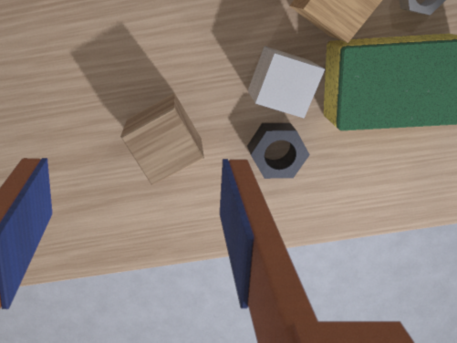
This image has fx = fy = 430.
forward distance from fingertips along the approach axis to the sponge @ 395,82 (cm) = 17.2
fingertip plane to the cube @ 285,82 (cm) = 17.3
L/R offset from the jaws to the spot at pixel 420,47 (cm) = right by 17.7
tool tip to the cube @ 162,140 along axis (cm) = 16.8
